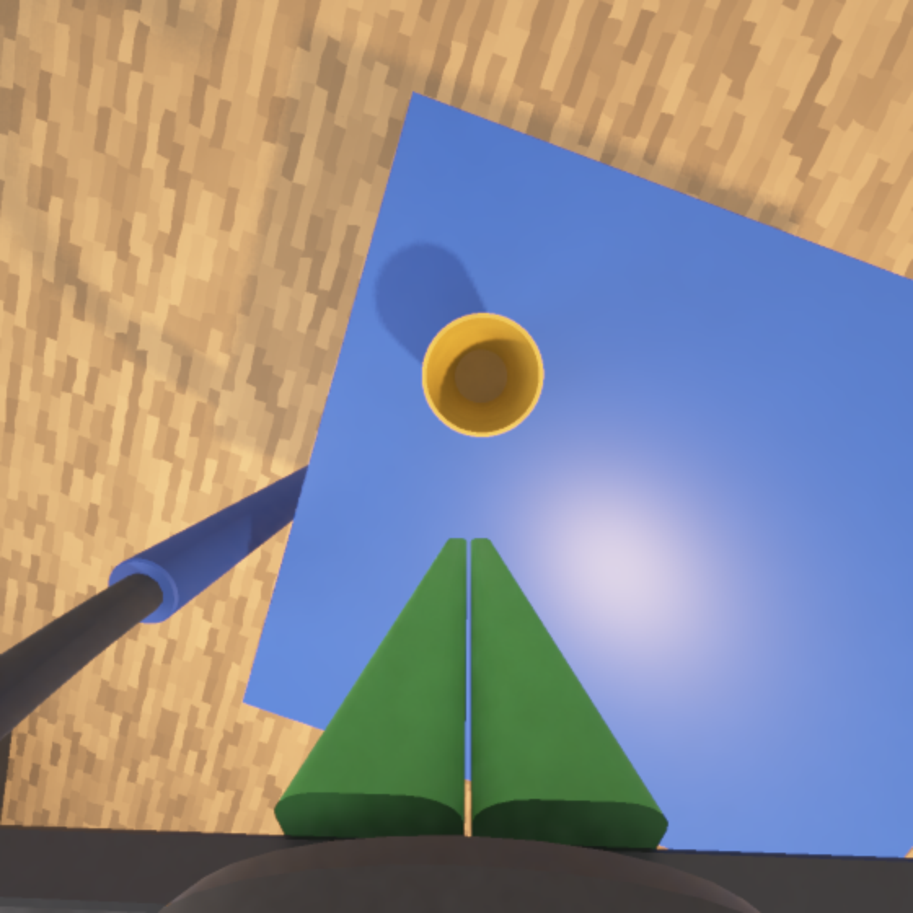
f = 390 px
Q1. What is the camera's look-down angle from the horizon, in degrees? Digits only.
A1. 78

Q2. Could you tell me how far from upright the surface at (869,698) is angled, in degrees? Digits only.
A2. 90

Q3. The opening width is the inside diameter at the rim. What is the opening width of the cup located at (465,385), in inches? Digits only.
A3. 3.6

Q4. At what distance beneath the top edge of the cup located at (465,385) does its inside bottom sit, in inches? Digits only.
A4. 4.4

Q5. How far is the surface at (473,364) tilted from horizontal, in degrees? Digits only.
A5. 1

